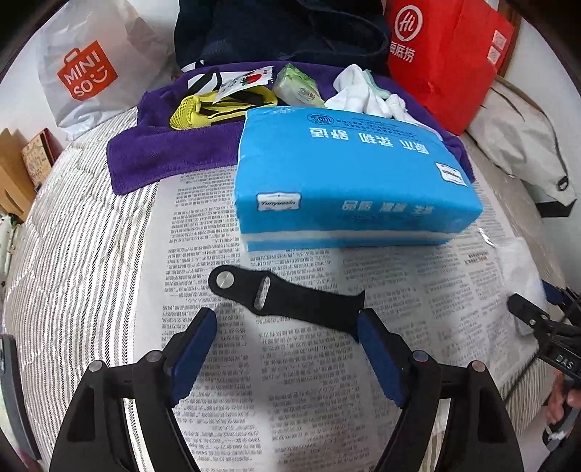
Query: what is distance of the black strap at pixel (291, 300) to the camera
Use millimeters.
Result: About 126 millimeters
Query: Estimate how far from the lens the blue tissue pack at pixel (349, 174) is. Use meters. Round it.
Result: About 0.10 meters
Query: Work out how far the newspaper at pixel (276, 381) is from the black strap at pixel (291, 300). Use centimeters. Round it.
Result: About 5 centimeters
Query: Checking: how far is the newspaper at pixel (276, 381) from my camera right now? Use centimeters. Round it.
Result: About 10 centimeters
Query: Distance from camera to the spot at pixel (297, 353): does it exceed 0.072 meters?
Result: Yep
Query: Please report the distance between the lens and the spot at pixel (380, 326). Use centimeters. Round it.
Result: About 9 centimeters
